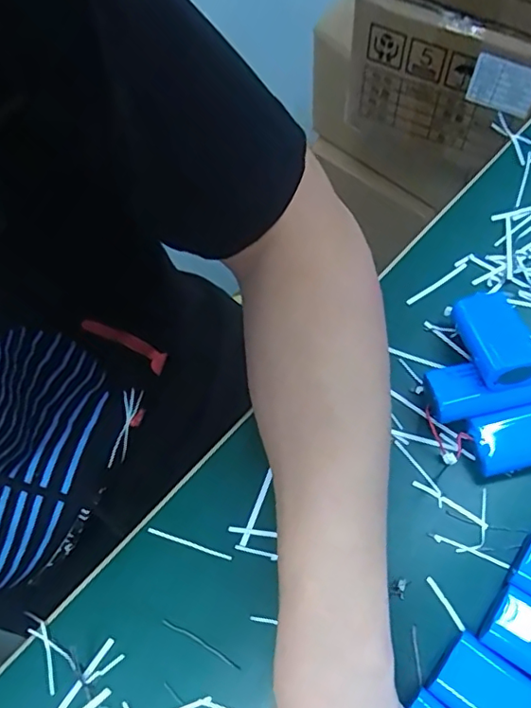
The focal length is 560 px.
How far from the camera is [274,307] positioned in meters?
0.30

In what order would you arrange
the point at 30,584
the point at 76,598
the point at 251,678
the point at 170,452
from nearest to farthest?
the point at 251,678, the point at 76,598, the point at 30,584, the point at 170,452

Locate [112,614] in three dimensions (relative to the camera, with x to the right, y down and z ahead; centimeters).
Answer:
(-8.4, 14.6, 30.2)

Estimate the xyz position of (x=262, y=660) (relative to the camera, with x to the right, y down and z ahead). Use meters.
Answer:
(-0.003, 0.167, 0.280)

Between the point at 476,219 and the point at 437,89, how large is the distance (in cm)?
32.0

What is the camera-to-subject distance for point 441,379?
0.33m

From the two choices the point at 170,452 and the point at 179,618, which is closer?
the point at 179,618

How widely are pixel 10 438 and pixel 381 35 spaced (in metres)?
0.54

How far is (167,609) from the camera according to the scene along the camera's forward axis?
30.0 cm

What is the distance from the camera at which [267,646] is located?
28.3 cm

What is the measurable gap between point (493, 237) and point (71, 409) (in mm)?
313

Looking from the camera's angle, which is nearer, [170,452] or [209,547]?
[209,547]

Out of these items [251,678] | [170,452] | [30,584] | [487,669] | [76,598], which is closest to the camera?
[487,669]

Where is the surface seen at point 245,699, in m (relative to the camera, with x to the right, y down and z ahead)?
(-0.012, 0.183, 0.270)

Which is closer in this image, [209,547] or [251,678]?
[251,678]

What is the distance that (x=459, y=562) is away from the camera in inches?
11.41

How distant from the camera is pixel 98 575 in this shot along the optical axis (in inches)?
12.32

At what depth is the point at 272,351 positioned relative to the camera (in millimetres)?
295

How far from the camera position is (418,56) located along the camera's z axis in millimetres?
639

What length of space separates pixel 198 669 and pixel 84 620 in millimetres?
68

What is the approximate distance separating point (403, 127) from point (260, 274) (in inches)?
19.38

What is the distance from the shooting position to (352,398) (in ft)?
0.92

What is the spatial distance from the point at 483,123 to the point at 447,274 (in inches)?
14.41
